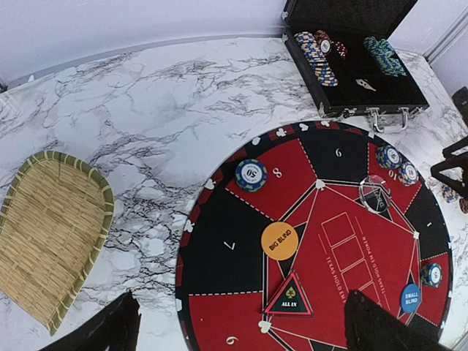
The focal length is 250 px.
<question>Looking at a see-through print of this image from the printed side, is the blue disc at column 411, row 297 to the left or right of the orange disc at column 279, row 240?</question>
<answer>Right</answer>
<question>To slide the orange disc at column 279, row 240 away from the blue disc at column 411, row 297, which way should I push it, left or right, from the camera's view?</question>
<answer>Left</answer>
